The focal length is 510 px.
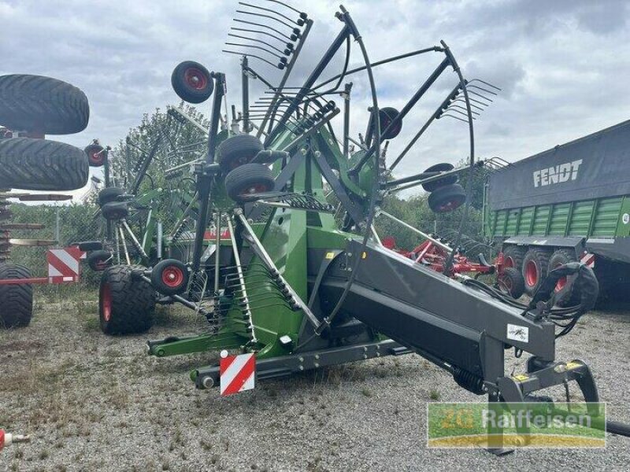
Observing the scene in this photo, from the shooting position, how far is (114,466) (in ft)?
9.96

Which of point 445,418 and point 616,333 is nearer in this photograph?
point 445,418

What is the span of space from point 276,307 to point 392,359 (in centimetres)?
174

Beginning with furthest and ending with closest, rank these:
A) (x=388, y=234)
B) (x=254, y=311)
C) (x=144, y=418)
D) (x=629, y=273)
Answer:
(x=388, y=234) → (x=629, y=273) → (x=254, y=311) → (x=144, y=418)

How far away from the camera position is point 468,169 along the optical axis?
4102mm

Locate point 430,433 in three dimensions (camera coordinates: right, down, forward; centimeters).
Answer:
(79, 136, 352)

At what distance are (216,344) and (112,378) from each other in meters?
0.99

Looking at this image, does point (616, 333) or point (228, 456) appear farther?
point (616, 333)

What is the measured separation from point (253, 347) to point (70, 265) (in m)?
3.17

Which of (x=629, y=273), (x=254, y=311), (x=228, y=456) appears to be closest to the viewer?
(x=228, y=456)

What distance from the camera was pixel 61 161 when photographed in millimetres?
3971

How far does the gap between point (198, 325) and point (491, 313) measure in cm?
527

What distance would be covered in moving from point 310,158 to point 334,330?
5.29 ft

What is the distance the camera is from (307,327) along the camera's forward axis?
425cm

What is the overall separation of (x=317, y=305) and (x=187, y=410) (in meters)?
1.32

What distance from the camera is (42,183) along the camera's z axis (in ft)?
13.0

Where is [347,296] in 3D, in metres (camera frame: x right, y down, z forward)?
(0.25, 0.46, 3.90)

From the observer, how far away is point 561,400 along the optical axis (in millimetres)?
4082

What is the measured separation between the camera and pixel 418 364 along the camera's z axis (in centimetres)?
520

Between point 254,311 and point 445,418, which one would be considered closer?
point 445,418

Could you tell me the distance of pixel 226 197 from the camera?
15.5 feet

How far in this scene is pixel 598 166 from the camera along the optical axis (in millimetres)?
8961

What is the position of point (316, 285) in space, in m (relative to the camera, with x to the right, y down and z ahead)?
(0.02, 0.40, 4.20)
